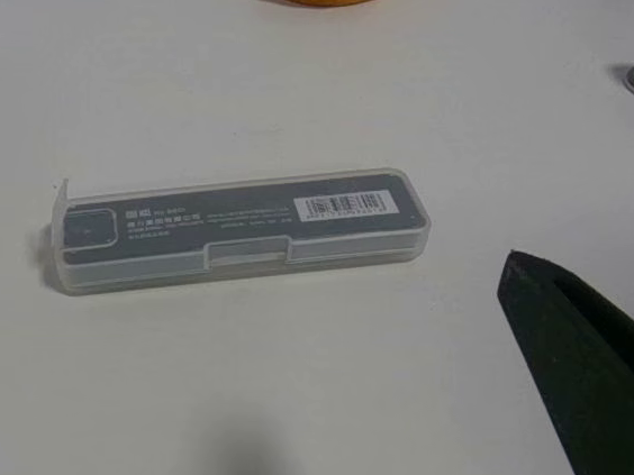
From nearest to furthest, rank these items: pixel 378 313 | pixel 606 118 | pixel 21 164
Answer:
pixel 378 313 < pixel 21 164 < pixel 606 118

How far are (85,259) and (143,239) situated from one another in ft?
0.080

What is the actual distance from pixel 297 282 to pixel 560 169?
5.70 inches

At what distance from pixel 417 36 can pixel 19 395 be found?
31.7cm

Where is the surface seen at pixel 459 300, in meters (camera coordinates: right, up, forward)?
(0.053, -0.025, 0.299)

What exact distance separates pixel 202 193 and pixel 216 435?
0.345ft

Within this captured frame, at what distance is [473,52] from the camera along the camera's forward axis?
44.2cm

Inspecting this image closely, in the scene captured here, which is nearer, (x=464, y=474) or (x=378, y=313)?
(x=464, y=474)

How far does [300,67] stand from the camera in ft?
1.376

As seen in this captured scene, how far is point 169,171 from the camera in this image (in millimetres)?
341

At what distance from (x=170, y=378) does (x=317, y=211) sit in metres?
0.093

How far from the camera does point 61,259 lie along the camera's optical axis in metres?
0.272

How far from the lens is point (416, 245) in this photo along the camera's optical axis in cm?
30.6

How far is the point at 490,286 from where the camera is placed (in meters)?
0.305

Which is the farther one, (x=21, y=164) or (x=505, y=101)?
(x=505, y=101)

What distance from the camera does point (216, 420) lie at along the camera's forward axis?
0.246m

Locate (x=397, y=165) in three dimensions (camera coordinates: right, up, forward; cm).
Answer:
(3.6, 3.3, 35.9)

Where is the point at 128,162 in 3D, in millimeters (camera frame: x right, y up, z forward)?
(-91, 37, 343)

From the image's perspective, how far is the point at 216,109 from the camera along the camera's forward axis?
38.3 cm

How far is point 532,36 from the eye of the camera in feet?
1.502

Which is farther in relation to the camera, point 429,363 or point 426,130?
point 426,130

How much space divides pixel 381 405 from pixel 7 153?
0.219 meters

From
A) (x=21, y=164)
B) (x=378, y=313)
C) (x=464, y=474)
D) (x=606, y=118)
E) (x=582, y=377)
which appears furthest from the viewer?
(x=606, y=118)
